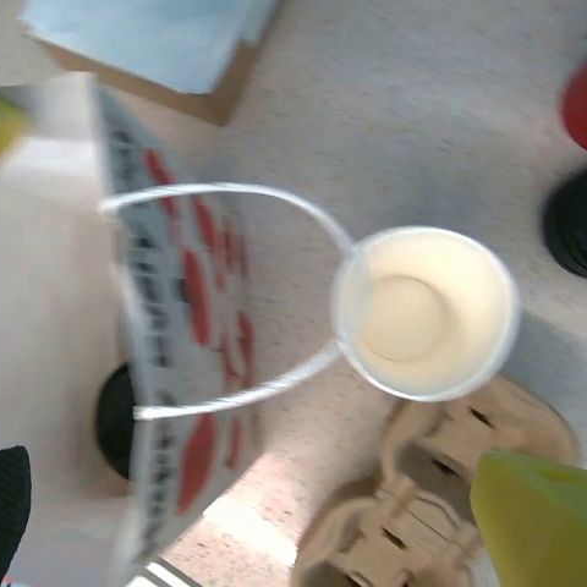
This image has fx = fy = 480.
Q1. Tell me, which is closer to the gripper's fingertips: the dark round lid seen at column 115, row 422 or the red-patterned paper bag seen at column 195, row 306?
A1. The red-patterned paper bag

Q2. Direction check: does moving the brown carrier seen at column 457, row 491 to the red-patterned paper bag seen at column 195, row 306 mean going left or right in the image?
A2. Left

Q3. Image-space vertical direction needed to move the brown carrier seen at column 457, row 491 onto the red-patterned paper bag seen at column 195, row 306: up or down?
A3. Up

